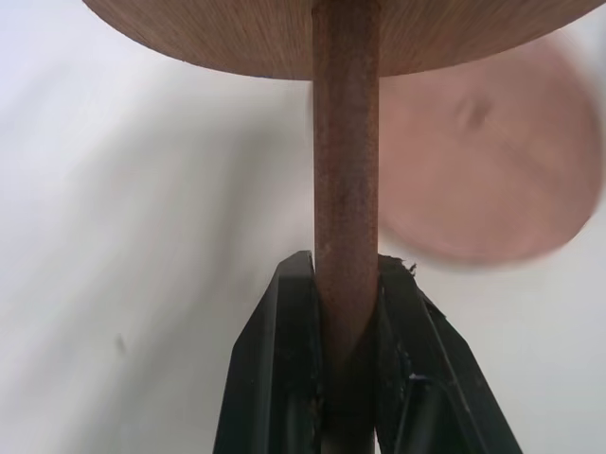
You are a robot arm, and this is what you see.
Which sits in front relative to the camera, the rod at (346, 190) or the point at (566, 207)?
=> The rod at (346, 190), it seems.
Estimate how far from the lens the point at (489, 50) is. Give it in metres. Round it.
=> About 0.10 m from the camera.
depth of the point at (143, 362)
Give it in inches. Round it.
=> Depth: 6 in.
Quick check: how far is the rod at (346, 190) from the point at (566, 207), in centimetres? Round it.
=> Just about 16 cm.
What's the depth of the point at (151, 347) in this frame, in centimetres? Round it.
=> Roughly 15 cm.
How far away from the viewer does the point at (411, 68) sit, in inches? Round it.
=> About 5 in from the camera.
